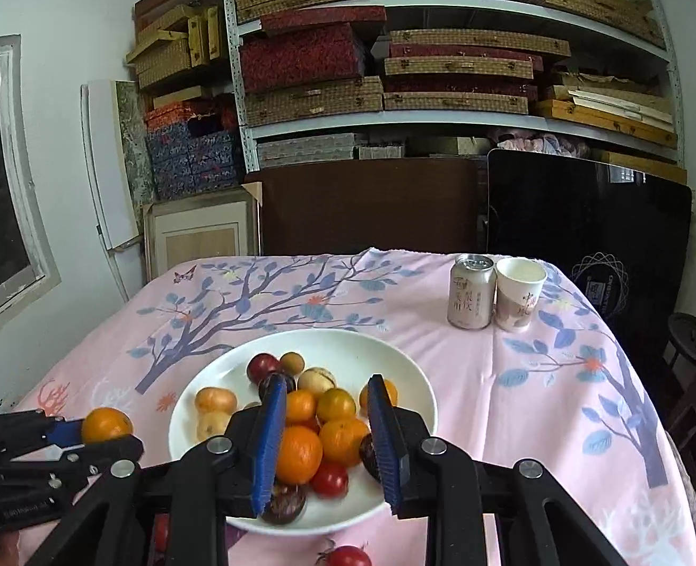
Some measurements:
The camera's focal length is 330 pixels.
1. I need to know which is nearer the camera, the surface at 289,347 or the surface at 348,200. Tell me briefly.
The surface at 289,347 sits closer.
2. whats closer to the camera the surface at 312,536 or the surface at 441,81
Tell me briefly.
Should be the surface at 312,536.
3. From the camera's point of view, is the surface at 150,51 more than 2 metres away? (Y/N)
N
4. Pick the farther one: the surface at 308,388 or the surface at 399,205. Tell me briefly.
The surface at 399,205 lies farther out.
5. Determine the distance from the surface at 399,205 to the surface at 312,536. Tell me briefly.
Looks like 1.105 metres.
